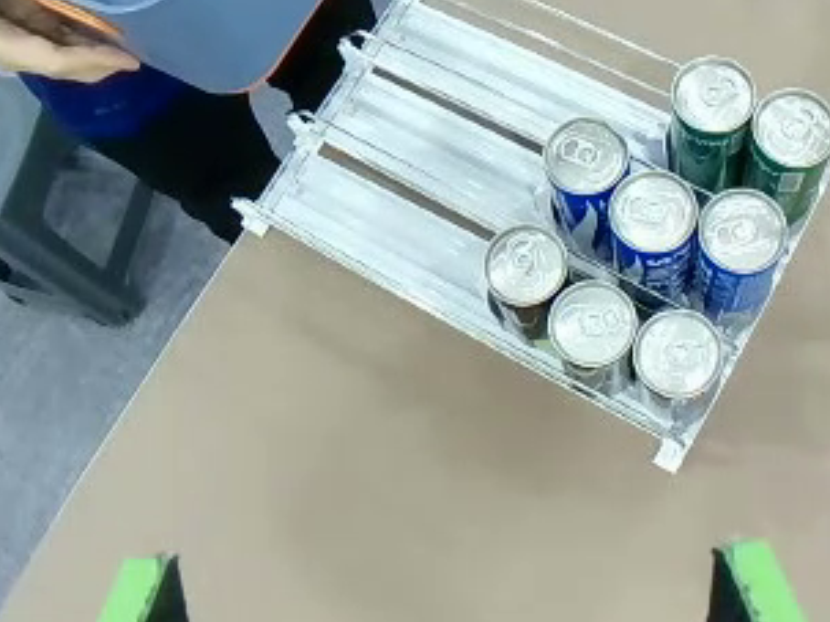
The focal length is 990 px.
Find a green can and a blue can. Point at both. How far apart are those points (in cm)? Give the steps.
Green can: at (790, 149), depth ≈ 55.7 cm
Blue can: at (650, 204), depth ≈ 56.4 cm
Offset in the image plane ≈ 9.1 cm
Depth offset = 56.4 − 55.7 = 0.7 cm
Distance = √(offset in the image plane² + depth offset²) = √(9.1² + 0.7²) = 9.1 cm
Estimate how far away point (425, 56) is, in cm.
78.0
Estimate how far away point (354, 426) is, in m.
0.705
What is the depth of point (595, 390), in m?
0.664
